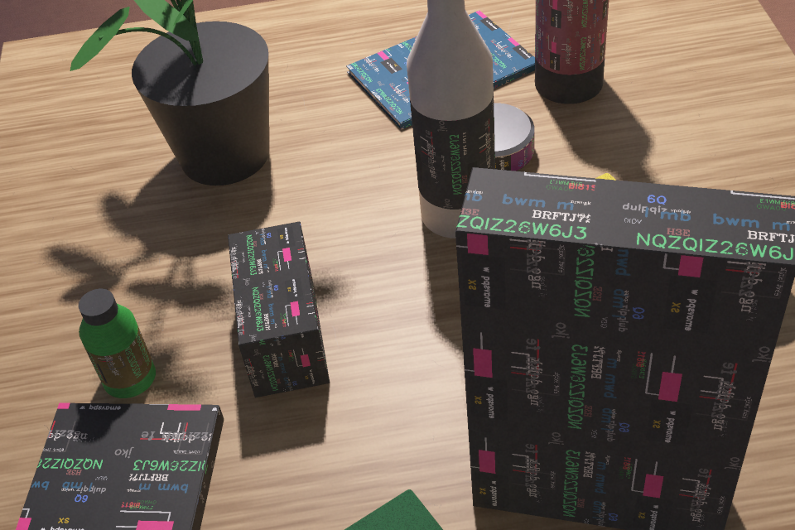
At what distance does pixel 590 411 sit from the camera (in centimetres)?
73.1

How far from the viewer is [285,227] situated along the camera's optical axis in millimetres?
985

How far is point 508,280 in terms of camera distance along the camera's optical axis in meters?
0.651

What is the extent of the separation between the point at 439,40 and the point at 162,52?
336 millimetres

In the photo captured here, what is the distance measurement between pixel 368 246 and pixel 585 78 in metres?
0.311

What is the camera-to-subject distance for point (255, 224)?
3.608 feet

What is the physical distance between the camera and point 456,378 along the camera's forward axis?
3.111ft

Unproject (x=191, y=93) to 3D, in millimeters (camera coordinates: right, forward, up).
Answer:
(-201, 1052, 168)

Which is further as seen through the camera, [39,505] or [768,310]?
[39,505]

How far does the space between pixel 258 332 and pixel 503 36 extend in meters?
0.542

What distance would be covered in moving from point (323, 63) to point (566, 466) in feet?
2.151

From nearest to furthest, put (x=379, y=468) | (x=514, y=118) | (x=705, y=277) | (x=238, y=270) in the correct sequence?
(x=705, y=277) < (x=379, y=468) < (x=238, y=270) < (x=514, y=118)

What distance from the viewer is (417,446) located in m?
0.904

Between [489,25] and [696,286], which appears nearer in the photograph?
[696,286]

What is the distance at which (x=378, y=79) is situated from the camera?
1.228 meters

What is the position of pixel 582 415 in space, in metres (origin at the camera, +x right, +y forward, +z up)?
(0.126, 0.737, -0.103)

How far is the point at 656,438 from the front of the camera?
0.738 metres
